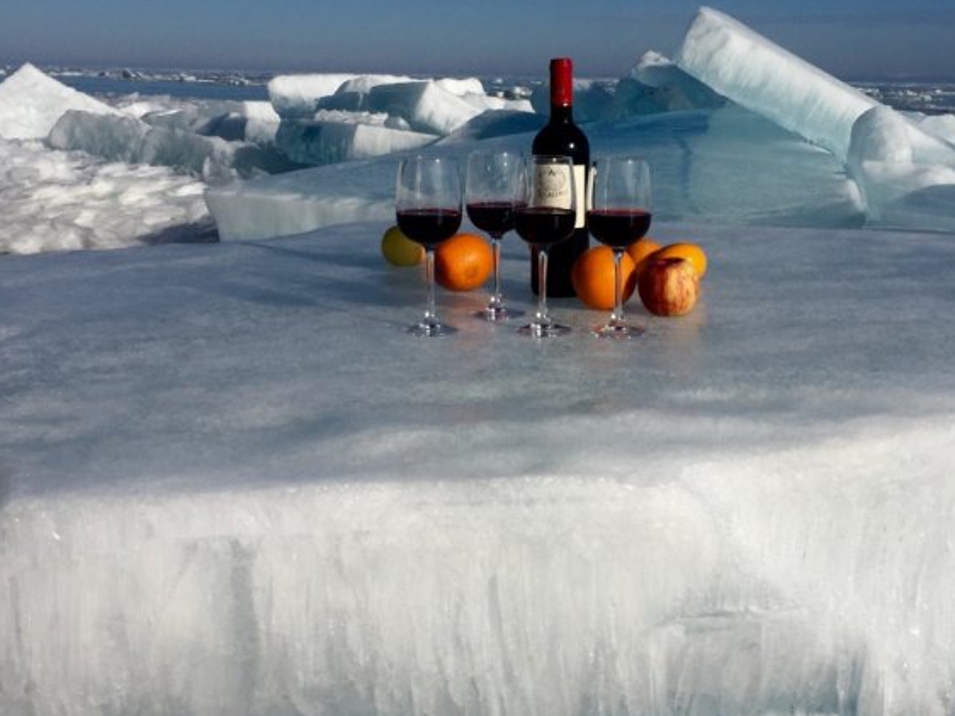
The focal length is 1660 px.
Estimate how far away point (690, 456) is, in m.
1.48
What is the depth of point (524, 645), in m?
1.49
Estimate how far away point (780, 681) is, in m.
1.54
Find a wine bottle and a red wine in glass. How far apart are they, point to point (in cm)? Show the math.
Wine bottle: pixel (580, 157), depth ≈ 204.3 cm
Red wine in glass: pixel (619, 225), depth ≈ 182.6 cm
Offset in the image plane ≈ 10.1 cm
Depth offset = 204.3 - 182.6 = 21.7 cm
Distance = sqrt(offset in the image plane^2 + depth offset^2) = sqrt(10.1^2 + 21.7^2) = 23.9 cm
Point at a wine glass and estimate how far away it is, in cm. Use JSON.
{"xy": [546, 225], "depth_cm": 183.9}
